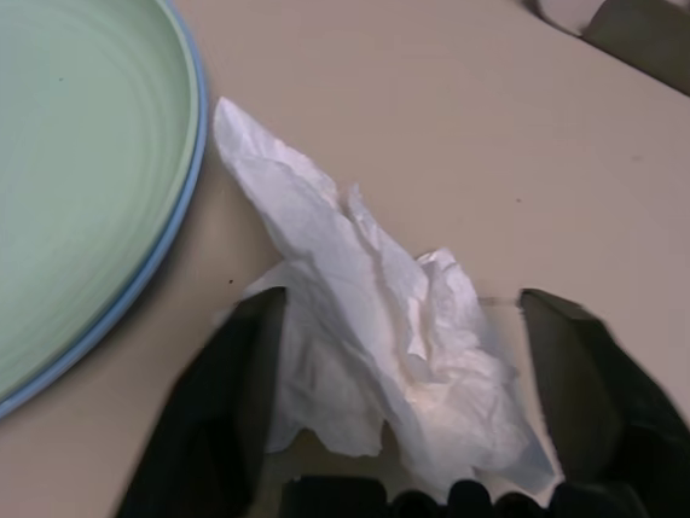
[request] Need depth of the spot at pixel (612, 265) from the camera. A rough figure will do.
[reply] approximately 157 mm
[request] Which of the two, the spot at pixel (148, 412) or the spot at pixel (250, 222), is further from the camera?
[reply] the spot at pixel (250, 222)
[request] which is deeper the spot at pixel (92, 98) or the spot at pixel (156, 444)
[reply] the spot at pixel (92, 98)
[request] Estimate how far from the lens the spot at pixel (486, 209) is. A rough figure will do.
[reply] approximately 163 mm
